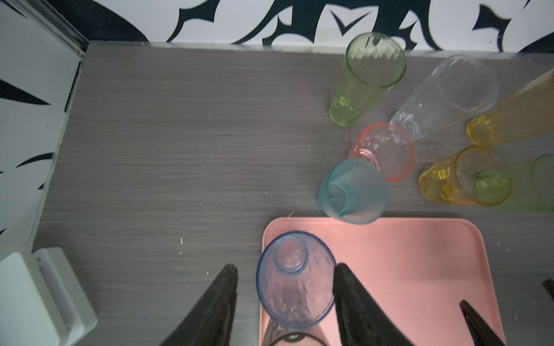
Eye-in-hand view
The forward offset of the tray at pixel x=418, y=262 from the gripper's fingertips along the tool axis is 16.4 cm.
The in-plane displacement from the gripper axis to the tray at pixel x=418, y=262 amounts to 23.4 cm right and 20.2 cm down.
